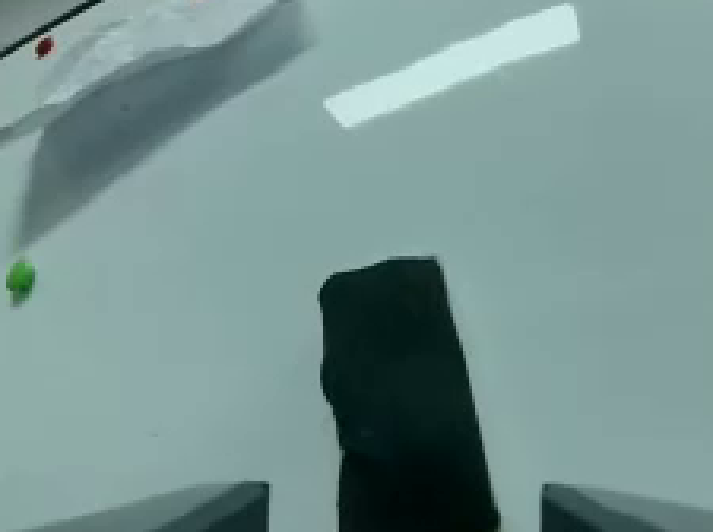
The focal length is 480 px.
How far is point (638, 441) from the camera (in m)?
0.161
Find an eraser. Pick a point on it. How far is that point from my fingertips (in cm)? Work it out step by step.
Where the fingertips would meet: at (365, 478), depth ≈ 10.7 cm
Eraser: at (404, 400), depth ≈ 16.1 cm
Ahead = object depth - fingertip depth = 16.1 - 10.7 = 5.4 cm
Right of the fingertips ≈ 1.0 cm
Down from the fingertips ≈ -0.2 cm
Distance = sqrt(ahead^2 + right^2 + down^2) = sqrt(5.4^2 + 1.0^2 + (-0.2)^2) = 5.5 cm
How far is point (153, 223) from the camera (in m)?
0.293
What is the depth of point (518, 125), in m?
0.243
